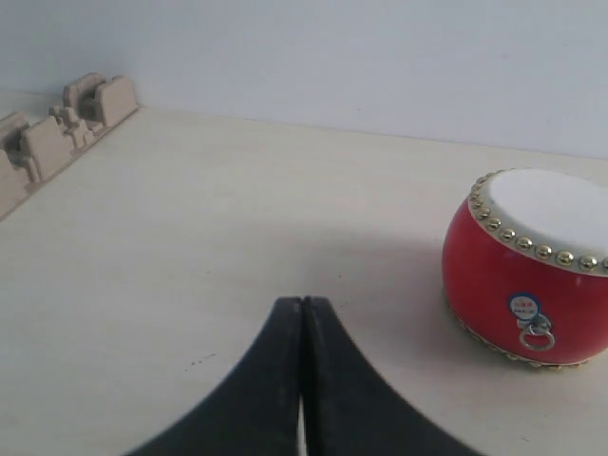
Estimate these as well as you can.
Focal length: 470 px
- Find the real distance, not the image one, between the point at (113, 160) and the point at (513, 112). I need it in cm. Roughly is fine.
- Roughly 51 cm
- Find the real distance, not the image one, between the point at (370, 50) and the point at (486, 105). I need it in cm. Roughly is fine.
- Roughly 17 cm
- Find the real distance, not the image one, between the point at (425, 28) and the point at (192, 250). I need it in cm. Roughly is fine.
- Roughly 39 cm
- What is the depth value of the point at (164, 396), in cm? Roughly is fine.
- Roughly 30 cm
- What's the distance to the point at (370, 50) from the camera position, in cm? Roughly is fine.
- Roughly 60 cm
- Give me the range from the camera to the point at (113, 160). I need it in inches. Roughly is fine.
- Roughly 22 in
